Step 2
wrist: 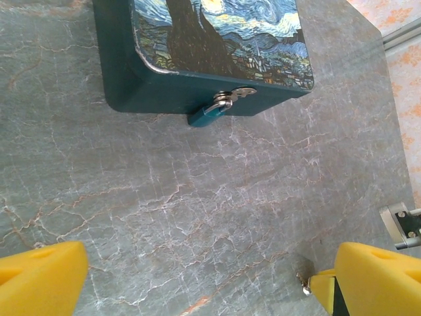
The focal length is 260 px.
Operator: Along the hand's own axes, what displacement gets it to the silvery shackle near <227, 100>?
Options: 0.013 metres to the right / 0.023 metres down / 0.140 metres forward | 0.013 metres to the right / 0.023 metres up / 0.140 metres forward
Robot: 0.013 metres to the right / 0.023 metres up / 0.140 metres forward
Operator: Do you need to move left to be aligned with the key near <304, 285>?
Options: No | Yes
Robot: No
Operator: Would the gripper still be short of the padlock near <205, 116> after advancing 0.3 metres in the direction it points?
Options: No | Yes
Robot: No
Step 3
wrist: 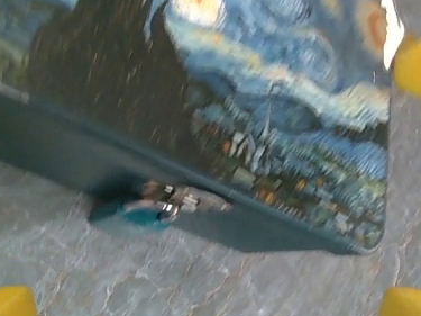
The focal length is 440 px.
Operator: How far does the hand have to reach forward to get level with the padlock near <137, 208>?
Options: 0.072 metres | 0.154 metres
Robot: 0.072 metres
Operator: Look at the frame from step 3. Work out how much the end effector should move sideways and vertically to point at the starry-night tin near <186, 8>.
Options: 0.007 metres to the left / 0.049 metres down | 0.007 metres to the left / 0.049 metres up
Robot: 0.007 metres to the left / 0.049 metres up
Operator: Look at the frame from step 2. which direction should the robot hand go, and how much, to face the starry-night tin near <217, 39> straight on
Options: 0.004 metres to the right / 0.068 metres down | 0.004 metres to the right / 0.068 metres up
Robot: 0.004 metres to the right / 0.068 metres up
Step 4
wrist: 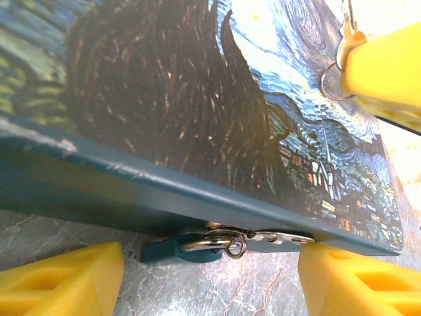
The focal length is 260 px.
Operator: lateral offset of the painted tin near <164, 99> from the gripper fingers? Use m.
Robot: 0.009 metres to the left
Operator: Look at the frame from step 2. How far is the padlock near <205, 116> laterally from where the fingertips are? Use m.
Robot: 0.005 metres to the left
